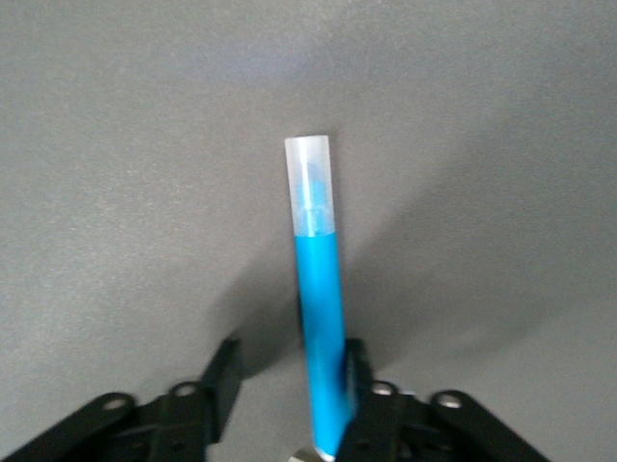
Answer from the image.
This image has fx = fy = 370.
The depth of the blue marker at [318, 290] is 5.4 in.
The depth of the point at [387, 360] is 6.1 in.
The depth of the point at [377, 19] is 5.1 in.
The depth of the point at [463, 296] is 5.9 in.
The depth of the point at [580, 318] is 6.1 in.
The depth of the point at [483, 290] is 5.9 in.
